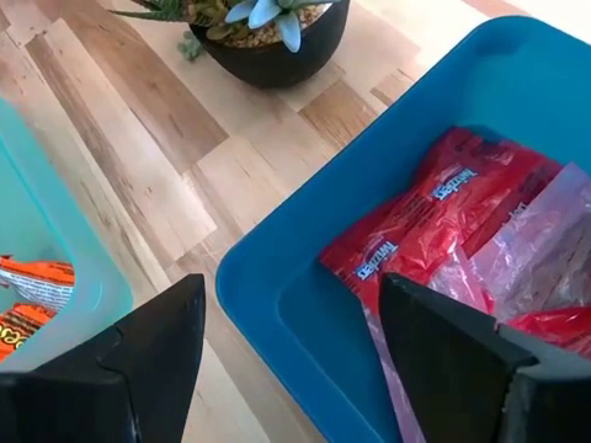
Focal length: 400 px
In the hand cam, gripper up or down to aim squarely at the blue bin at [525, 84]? I'd say up.
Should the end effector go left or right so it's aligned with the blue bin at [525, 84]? Right, I think.
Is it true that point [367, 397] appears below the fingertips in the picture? Yes.
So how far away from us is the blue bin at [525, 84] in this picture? It's 19.0 cm away.
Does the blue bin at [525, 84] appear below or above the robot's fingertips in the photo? In the photo, the blue bin at [525, 84] is above the robot's fingertips.
